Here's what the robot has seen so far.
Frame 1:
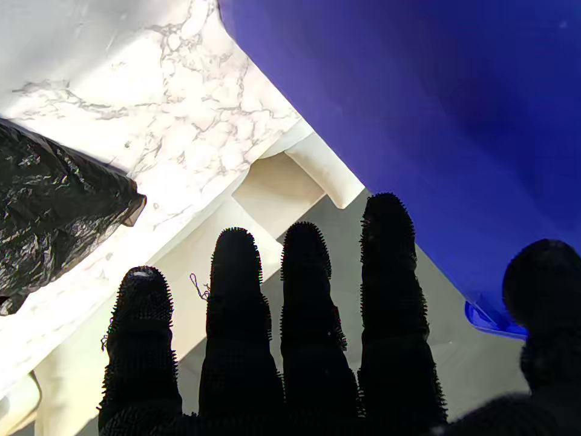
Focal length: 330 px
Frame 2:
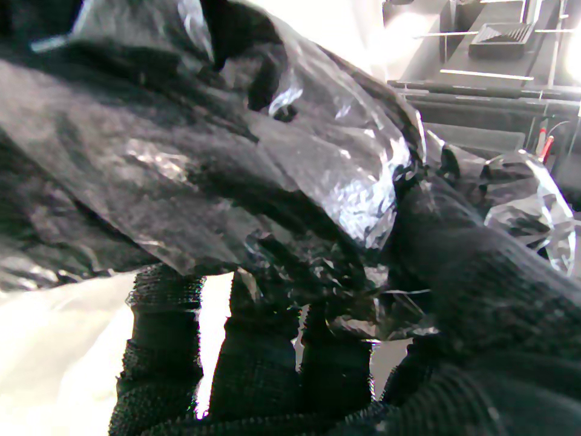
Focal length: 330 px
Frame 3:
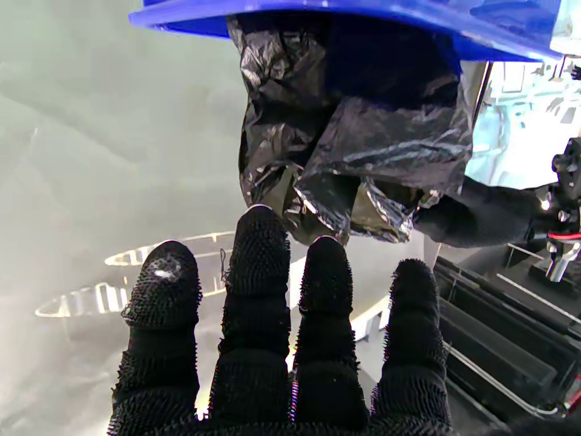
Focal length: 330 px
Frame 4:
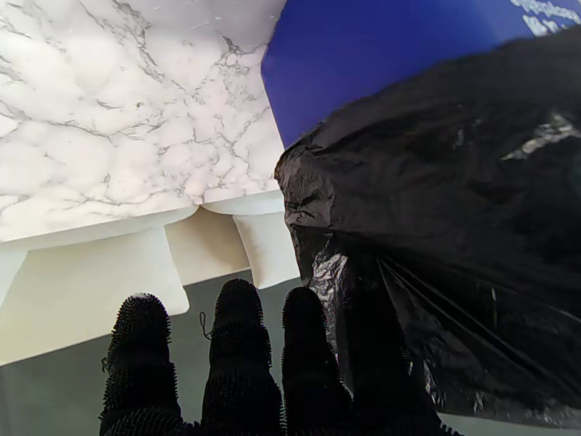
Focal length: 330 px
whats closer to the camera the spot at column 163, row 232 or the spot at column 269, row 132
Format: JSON {"result": "spot at column 269, row 132"}
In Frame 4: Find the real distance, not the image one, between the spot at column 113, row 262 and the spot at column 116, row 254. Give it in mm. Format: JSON {"result_mm": 13}
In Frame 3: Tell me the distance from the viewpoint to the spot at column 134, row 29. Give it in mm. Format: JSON {"result_mm": 502}
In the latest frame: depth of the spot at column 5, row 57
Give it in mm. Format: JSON {"result_mm": 189}
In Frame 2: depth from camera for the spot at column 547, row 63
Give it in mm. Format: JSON {"result_mm": 3009}
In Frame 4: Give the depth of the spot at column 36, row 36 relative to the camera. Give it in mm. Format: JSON {"result_mm": 185}
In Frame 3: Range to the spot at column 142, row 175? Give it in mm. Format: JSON {"result_mm": 572}
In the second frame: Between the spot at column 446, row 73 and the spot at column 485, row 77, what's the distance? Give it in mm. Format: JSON {"result_mm": 489}
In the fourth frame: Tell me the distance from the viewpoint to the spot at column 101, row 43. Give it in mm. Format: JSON {"result_mm": 201}
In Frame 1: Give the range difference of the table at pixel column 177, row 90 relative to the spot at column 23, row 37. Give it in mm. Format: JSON {"result_mm": 94}
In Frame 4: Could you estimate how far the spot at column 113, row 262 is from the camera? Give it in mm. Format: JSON {"result_mm": 516}
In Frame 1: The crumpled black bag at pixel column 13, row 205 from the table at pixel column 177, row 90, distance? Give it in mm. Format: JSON {"result_mm": 115}
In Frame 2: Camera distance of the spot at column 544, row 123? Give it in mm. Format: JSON {"result_mm": 2653}
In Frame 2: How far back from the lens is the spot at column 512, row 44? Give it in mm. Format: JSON {"result_mm": 3269}
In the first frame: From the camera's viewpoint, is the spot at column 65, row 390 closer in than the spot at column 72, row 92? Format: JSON {"result": false}
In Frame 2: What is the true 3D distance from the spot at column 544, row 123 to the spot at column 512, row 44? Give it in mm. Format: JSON {"result_mm": 1179}
